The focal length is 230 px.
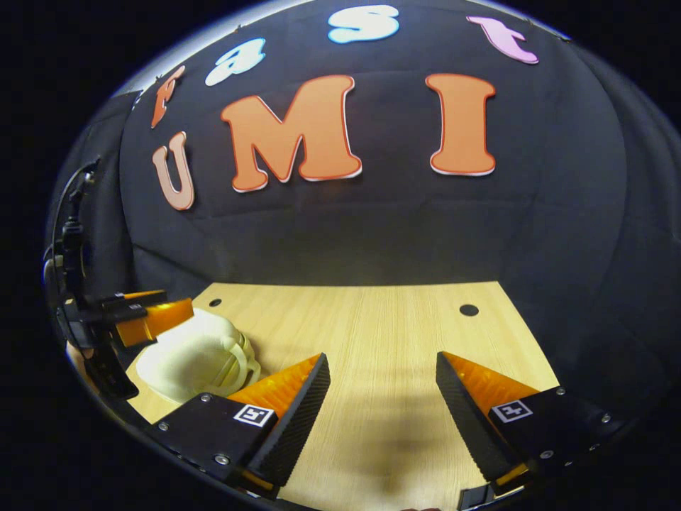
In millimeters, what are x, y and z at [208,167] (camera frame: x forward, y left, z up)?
(556, 410, 298)

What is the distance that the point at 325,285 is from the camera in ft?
2.509

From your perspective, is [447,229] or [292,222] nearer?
[447,229]

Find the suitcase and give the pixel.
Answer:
(193, 359)

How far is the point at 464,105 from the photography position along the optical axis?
0.350 meters

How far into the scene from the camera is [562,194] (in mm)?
388

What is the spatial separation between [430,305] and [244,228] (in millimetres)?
616

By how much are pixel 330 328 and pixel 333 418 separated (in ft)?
0.910

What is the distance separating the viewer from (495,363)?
358 mm

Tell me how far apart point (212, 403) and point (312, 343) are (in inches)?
19.20

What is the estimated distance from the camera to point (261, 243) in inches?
27.65

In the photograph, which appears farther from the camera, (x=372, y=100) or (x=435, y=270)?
(x=435, y=270)

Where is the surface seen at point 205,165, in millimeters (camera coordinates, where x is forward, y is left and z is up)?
(553, 422, 308)

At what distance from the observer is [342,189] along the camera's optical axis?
546 millimetres

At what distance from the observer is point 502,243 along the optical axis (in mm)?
537

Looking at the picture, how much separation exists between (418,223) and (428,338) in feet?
1.084

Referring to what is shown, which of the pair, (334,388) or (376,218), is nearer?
(334,388)

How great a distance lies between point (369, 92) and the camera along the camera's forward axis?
38.3cm
